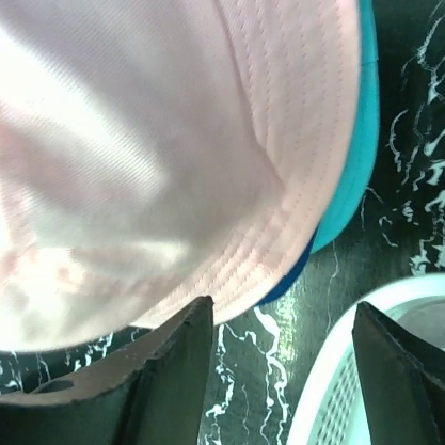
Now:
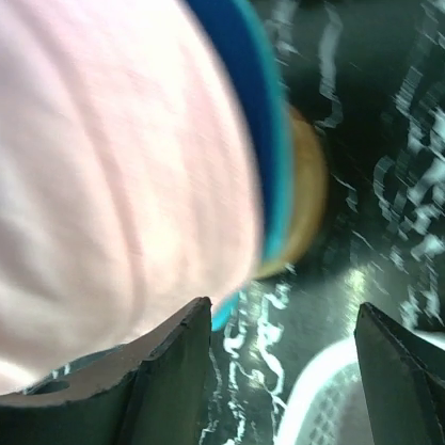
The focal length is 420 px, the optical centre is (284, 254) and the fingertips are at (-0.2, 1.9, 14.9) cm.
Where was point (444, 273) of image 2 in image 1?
out of view
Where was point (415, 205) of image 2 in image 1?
[431, 159]
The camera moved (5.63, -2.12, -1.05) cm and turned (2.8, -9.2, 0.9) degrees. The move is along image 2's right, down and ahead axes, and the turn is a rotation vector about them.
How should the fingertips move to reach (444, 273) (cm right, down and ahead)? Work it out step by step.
In image 1: out of view, so can't triangulate
Estimated depth ≈ 27.1 cm
Right of the camera = (x - centre x) × depth / focal length = (444 - 284) × 27.1 / 420 = 10.3 cm
Down from the camera = (y - centre y) × depth / focal length = (273 - 254) × 27.1 / 420 = 1.2 cm
Offset = (right, down, depth) - fingertips = (10.3, 1.2, 27.1) - (-0.2, 1.9, 14.9) = (10.5, -0.7, 12.2) cm
Between the fingers? no
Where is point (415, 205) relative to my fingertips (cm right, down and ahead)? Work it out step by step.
In image 1: (431, 159)
Lens distortion: small
With the camera's turn undone = (431, 159) rotated by (-2.8, 9.2, -0.9) degrees = (508, 171)
Disparity in x = 508 - 415 = 93 px
Pixels from centre = 508 - 284 = 224 px
Depth = (focal length × move right - pixels from centre × move ahead) / disparity = (420 × 5.63 - 224 × (-1.05)) / 93 = (2364.6 - (-235.2)) / 93 = 2599.8 / 93 = 28.0 cm
Right of the camera = (x - centre x) × depth / focal length = (415 - 284) × 28.0 / 420 = 8.7 cm
Down from the camera = (y - centre y) × depth / focal length = (205 - 254) × 28.0 / 420 = -3.3 cm
Offset = (right, down, depth) - fingertips = (8.7, -3.3, 28.0) - (-0.2, 1.9, 14.9) = (8.9, -5.2, 13.1) cm
Between the fingers? no
